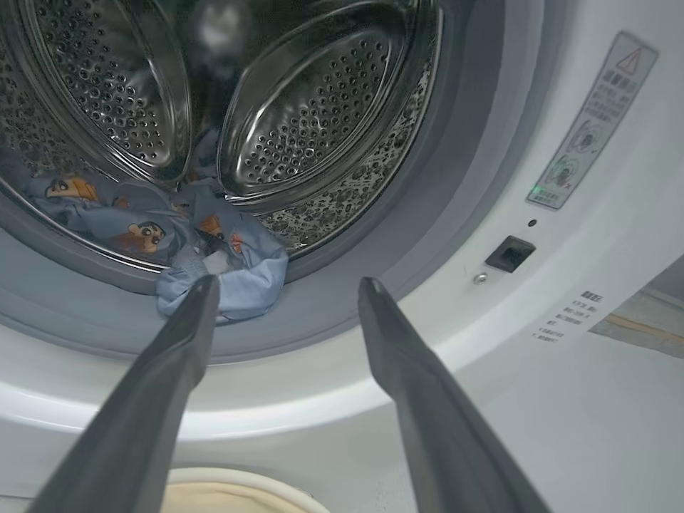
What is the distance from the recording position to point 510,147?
0.170 metres

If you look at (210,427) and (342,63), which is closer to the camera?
(210,427)

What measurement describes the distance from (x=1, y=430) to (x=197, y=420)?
0.150 meters

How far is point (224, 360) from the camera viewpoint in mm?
252

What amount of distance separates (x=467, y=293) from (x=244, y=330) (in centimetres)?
15.4

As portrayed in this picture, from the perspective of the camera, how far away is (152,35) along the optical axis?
0.401 meters

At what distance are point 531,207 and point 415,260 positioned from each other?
0.222 ft

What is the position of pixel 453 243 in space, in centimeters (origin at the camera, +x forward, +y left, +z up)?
(20.7, -6.3, 0.8)

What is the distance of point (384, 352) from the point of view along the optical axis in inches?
3.30

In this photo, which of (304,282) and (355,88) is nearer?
(304,282)

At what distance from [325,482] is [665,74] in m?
0.447

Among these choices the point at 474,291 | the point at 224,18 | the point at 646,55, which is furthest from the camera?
the point at 224,18

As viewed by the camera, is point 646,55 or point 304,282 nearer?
point 646,55

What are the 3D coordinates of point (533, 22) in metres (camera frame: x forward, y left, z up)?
(0.132, -0.071, 0.087)

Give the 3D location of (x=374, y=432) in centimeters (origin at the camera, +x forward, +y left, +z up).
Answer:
(32.6, -2.9, -16.0)

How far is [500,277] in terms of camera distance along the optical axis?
0.236 m

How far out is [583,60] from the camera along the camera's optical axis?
0.152 m

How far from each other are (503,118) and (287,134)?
375 mm

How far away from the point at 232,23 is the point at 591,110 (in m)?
0.399

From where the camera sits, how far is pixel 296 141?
1.600 ft

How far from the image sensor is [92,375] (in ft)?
0.796

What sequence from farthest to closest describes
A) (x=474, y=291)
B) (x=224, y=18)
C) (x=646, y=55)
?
1. (x=224, y=18)
2. (x=474, y=291)
3. (x=646, y=55)

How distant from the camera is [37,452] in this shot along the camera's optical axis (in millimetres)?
267
